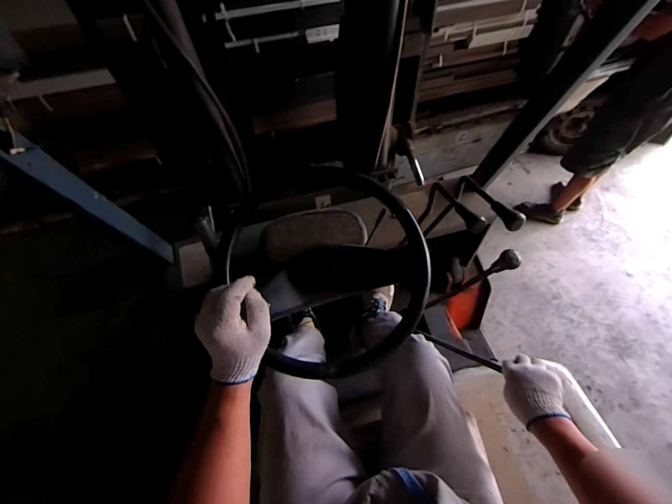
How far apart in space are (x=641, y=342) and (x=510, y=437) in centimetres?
149.6

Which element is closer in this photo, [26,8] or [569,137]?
[26,8]

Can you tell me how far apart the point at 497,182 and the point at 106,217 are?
2477mm

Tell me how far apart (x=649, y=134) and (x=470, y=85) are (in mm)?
886

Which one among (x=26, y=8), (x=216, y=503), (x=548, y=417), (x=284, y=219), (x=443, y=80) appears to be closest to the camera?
(x=216, y=503)

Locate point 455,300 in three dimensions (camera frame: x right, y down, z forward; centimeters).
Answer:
(49.2, 19.9, 127.3)

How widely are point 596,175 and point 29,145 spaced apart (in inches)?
94.59

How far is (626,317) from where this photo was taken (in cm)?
174.6

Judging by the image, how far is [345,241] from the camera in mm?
755

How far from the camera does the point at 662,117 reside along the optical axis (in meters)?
1.441

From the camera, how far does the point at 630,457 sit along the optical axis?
4.620ft

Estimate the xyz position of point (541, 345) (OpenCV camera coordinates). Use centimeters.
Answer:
(114.4, 52.0, 172.5)

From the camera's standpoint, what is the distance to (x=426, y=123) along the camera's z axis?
5.917 feet

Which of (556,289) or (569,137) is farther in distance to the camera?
(569,137)

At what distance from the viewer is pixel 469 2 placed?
1.382 metres

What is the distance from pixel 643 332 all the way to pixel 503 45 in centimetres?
170.9

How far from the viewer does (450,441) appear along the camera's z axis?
21.83 inches

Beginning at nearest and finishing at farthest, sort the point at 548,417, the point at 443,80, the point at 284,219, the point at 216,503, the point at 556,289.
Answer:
the point at 216,503 → the point at 548,417 → the point at 284,219 → the point at 443,80 → the point at 556,289

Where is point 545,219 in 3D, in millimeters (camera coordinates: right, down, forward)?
(1451, -227, 2145)

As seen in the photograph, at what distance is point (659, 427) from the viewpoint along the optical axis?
144.3 centimetres

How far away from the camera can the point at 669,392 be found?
1525 mm

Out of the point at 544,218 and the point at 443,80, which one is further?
the point at 544,218

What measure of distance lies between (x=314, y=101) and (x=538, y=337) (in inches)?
70.28
